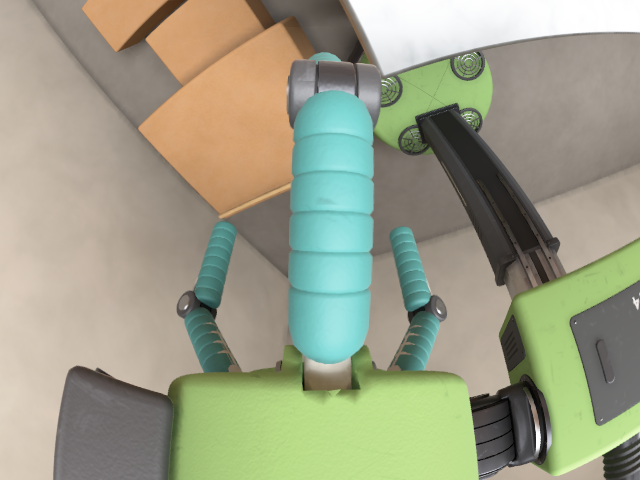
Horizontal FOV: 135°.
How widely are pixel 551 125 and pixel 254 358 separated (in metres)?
2.157

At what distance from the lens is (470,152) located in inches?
25.91

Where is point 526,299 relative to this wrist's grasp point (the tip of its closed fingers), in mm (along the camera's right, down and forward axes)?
(241, 93, 118)

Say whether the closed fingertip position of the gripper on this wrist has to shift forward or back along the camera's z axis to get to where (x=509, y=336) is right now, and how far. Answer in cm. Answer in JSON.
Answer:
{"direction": "forward", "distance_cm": 15.9}

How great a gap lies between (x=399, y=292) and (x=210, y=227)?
1.205 metres

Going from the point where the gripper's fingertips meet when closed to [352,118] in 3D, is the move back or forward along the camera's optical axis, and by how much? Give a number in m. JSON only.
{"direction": "back", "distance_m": 0.090}

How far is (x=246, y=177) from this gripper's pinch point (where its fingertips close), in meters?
0.783

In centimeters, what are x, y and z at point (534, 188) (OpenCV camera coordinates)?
(141.0, -33.8, 137.7)

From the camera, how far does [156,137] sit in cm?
70.7

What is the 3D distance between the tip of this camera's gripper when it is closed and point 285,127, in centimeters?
66.7

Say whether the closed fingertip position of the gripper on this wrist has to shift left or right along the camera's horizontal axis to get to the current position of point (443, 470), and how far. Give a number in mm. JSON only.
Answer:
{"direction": "right", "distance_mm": 22}

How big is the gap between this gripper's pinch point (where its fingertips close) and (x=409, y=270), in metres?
0.061

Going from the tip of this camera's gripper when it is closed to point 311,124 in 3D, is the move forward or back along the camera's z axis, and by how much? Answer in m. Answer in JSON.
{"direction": "back", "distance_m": 0.089}

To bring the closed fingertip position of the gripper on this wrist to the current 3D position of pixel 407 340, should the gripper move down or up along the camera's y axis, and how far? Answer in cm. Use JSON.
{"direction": "down", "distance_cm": 6.6}

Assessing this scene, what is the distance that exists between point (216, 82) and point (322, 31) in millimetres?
515

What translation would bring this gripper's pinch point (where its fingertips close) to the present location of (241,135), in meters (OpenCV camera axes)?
(-0.228, -0.281, 0.604)

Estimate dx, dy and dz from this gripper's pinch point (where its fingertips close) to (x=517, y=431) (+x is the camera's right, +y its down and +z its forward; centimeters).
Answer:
(22.1, 23.7, 6.2)

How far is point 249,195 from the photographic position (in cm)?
91.2

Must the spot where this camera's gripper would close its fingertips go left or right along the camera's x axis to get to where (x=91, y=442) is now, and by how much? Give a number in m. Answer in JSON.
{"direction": "left", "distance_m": 0.036}

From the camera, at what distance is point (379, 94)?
41 millimetres
